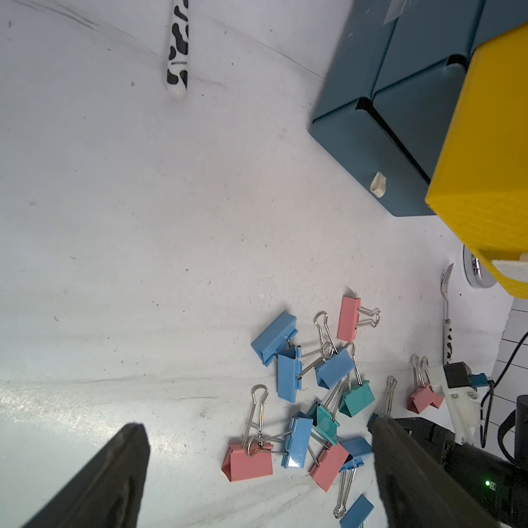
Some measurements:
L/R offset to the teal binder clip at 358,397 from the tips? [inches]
5 in right
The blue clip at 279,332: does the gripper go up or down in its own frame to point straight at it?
down
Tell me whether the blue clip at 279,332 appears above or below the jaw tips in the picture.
above
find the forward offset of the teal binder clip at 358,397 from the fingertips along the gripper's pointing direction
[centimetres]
roughly 21 cm
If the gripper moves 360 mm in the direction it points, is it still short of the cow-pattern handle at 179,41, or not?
no
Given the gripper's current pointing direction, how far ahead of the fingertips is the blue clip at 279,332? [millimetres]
roughly 179 mm
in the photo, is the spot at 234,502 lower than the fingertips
yes
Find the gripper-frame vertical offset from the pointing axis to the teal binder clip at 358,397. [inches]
9 in down
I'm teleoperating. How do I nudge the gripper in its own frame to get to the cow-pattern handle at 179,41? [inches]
2 in left, 5 in up, 8 in forward
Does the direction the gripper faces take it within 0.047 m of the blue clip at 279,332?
no
